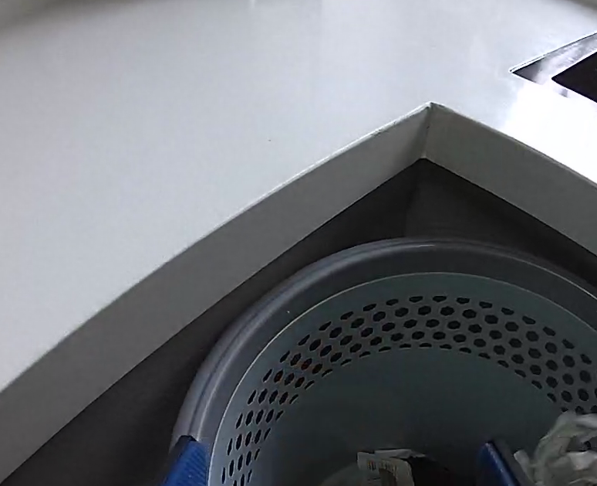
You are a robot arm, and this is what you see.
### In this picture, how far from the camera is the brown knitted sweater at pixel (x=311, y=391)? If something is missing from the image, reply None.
None

### Is there a glossy white stone countertop in view?
yes

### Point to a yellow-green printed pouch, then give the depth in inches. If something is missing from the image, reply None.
None

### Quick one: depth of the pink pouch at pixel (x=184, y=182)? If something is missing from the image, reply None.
None

### So how far away from us is the point at (x=315, y=284) in this picture?
That's 9.3 inches.

